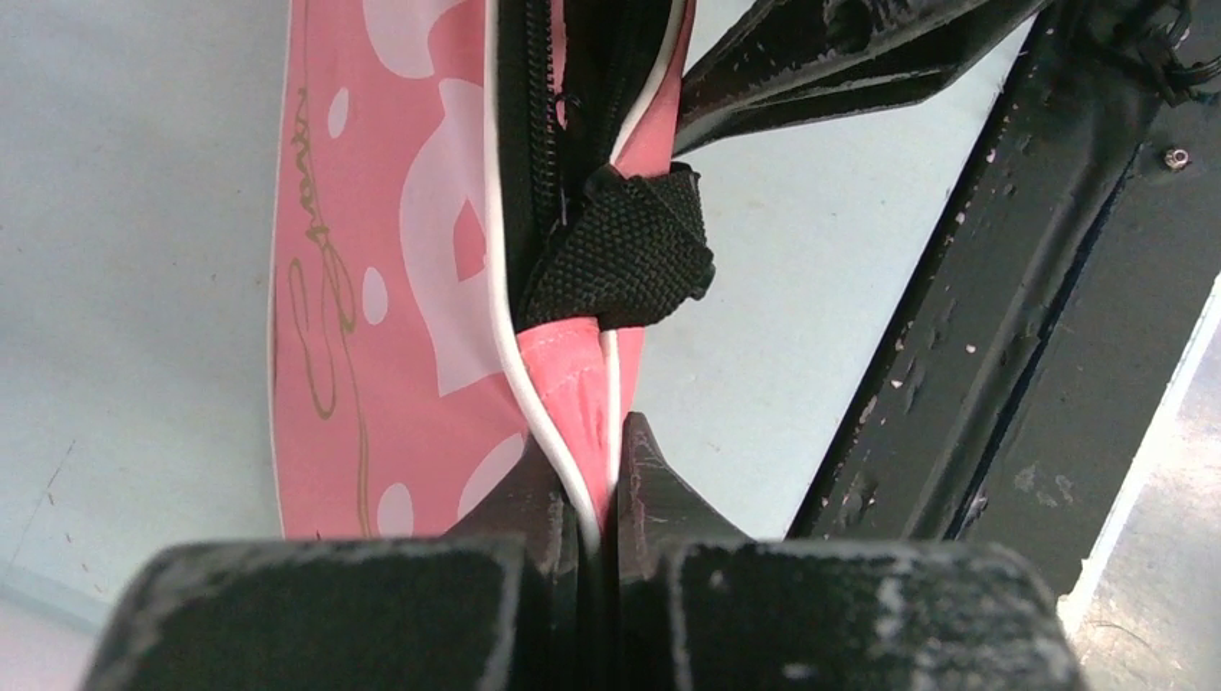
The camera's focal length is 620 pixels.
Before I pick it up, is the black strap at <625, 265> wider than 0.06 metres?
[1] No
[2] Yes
[1]
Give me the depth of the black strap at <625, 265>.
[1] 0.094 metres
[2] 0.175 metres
[1]
